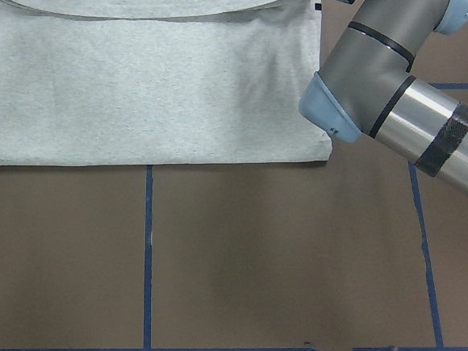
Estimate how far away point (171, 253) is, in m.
0.804
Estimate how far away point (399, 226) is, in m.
0.822
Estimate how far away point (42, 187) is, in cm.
83.7
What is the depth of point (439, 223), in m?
0.824
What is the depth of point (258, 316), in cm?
77.7
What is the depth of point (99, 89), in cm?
89.0
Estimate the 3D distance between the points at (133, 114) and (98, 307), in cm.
29.4
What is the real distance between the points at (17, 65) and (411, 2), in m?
0.581
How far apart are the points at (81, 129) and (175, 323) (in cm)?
31.8
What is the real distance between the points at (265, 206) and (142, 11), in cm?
37.7
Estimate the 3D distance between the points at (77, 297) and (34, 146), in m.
0.230
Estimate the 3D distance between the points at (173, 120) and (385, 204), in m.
0.338
